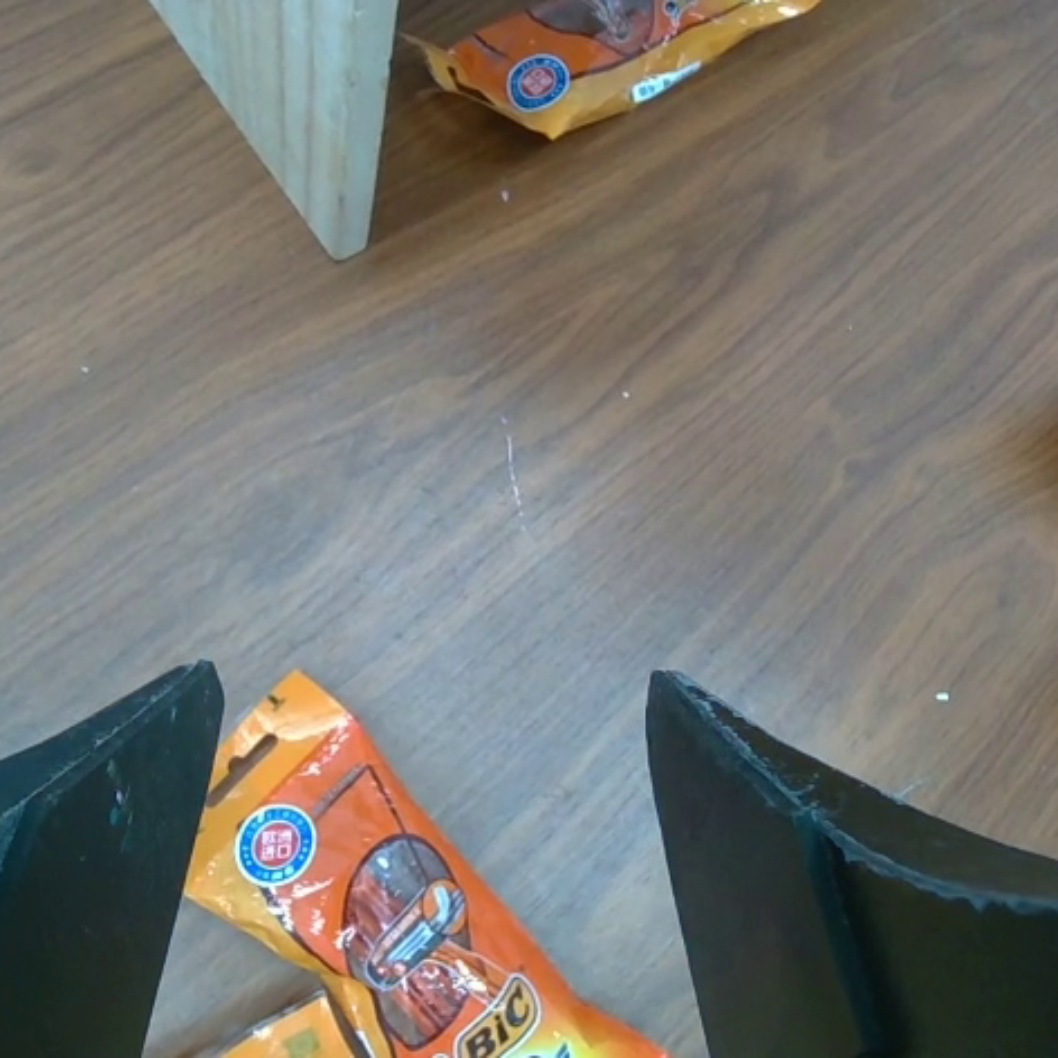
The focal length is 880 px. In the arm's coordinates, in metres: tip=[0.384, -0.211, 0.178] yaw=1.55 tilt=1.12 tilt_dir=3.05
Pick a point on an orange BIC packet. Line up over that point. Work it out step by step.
Orange BIC packet: pixel (420, 920)
Spot straight below the gripper: (377, 738)
Error right in the image: about 0.013 m
Error up in the image: about -0.055 m
Image right, in the arm's axes = (cos(yaw), sin(yaw)) = (cos(1.55), sin(1.55)) = (0.021, 1.000)
Image up, in the arm's axes = (-sin(yaw), cos(yaw)) = (-1.000, 0.021)
Move = error right * image right + error up * image up = 0.013 * (0.021, 1.000) + (-0.055) * (-1.000, 0.021) = (0.055, 0.012) m
New position = tip + move = (0.384, -0.211) + (0.055, 0.012) = (0.439, -0.199) m
Length of the move = sqrt(0.055^2 + 0.012^2) = 0.056 m
Lined up already (within 0.02 m)? 0.056 >= 0.02, so no
